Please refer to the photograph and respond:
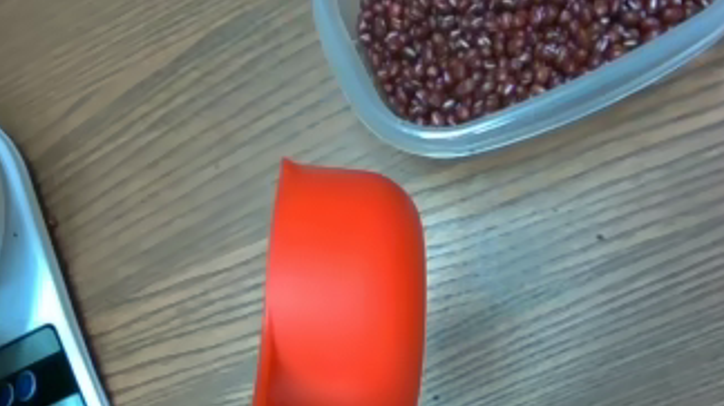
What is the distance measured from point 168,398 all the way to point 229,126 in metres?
0.14

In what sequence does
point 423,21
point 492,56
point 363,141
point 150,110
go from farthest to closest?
point 150,110, point 363,141, point 423,21, point 492,56

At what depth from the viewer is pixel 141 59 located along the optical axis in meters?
0.40

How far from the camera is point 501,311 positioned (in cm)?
33.7

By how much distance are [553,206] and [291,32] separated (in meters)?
0.16

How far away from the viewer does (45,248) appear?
0.36 m

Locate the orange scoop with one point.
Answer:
(345, 308)

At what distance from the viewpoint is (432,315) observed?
34.2 centimetres

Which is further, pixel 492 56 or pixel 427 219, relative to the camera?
pixel 427 219

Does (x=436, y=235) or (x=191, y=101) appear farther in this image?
(x=191, y=101)

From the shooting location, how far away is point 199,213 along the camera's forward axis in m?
0.37

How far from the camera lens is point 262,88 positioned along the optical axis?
381mm

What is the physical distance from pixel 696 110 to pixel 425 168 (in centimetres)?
12.0

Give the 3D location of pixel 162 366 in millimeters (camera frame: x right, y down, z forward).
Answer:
(-103, 84, 360)

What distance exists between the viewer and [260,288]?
357 millimetres

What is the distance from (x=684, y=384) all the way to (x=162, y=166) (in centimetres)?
26.9

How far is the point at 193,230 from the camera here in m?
0.37

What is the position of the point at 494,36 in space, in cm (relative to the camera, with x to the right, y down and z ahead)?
(5.4, -6.9, 31.5)
